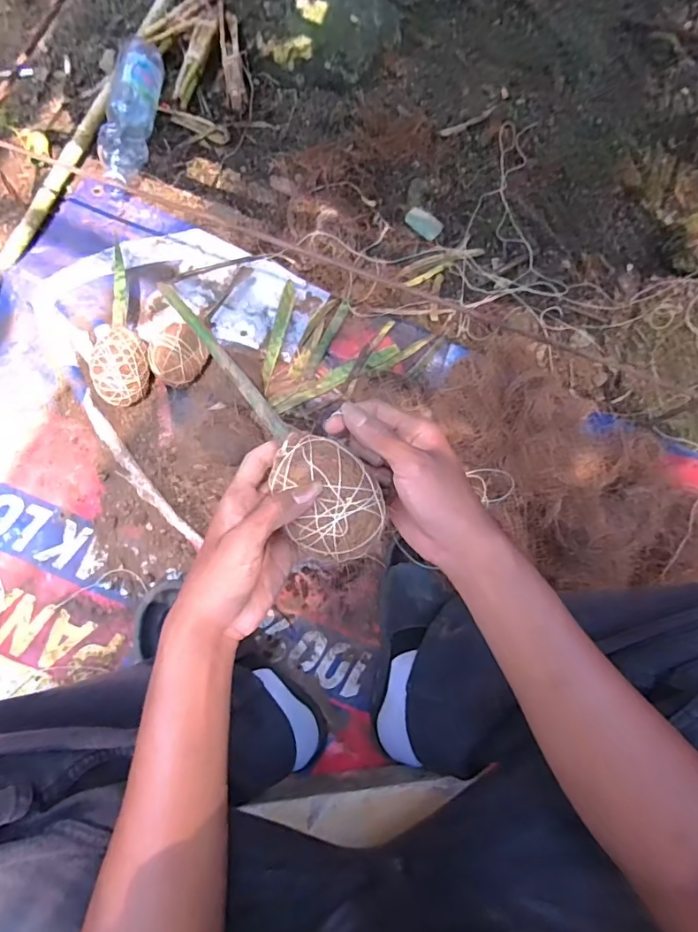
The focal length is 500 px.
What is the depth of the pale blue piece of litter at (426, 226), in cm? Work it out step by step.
Edge pixels: (408, 211), (439, 236)
Actual span ≈ 5.9 cm
Span in pixels = sqrt((439 - 408)^2 + (236 - 211)^2) = 40 px
Distance = focal length * actual span / span in pixels = 500 * 5.9 / 40 = 73.8 cm
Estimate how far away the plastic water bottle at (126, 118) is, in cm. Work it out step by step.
Edge pixels: (145, 41), (116, 179)
Actual span ≈ 20.9 cm
Span in pixels = sqrt((145 - 116)^2 + (179 - 41)^2) = 141 px
Distance = focal length * actual span / span in pixels = 500 * 20.9 / 141 = 74.1 cm
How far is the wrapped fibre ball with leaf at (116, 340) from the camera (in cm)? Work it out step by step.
Edge pixels: (114, 246), (145, 397)
Actual span ≈ 20.1 cm
Span in pixels = sqrt((145 - 114)^2 + (397 - 246)^2) = 154 px
Distance = focal length * actual span / span in pixels = 500 * 20.1 / 154 = 65.3 cm
